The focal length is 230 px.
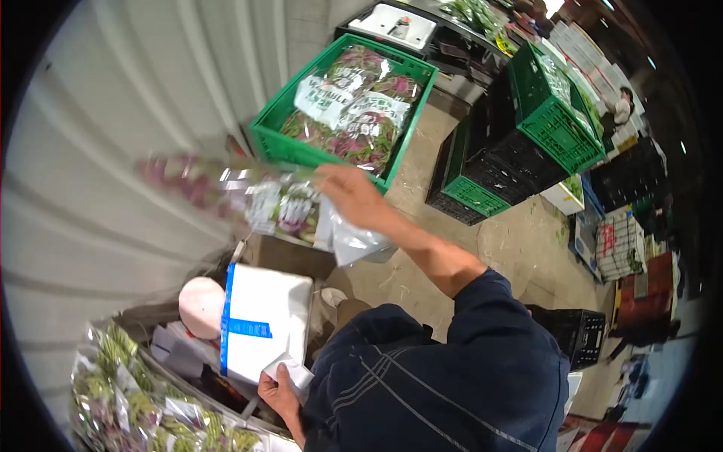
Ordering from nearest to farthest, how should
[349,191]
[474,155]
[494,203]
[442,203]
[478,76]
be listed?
1. [349,191]
2. [474,155]
3. [494,203]
4. [442,203]
5. [478,76]

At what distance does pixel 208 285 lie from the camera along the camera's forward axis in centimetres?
85.1

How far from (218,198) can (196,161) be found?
0.060 meters

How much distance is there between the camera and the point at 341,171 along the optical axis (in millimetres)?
287

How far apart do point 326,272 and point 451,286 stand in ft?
3.748

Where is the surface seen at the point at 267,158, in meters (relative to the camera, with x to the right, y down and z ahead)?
(-0.272, -0.217, 0.658)

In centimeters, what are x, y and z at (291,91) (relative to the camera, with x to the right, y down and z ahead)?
(-19.3, -41.5, 59.5)

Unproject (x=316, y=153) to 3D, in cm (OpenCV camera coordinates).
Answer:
(-9.6, -18.7, 54.7)

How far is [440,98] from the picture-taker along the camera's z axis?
6.116 feet

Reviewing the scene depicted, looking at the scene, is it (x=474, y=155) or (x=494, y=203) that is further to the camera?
(x=494, y=203)

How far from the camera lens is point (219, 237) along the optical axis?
1.295m

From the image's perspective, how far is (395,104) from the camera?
0.720m

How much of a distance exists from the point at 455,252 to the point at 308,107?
59.7 cm

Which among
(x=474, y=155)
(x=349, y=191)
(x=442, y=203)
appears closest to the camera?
(x=349, y=191)

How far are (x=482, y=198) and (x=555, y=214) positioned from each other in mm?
1547

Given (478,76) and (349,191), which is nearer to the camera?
(349,191)

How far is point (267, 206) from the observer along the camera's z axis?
0.296m

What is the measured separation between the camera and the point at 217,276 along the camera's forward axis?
1146 mm

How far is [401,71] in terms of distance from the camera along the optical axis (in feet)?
2.503

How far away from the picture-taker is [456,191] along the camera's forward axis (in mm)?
1287

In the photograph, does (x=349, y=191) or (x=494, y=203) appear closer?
(x=349, y=191)

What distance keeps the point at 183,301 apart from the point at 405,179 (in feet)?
5.035

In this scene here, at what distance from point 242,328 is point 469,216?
1.499 meters
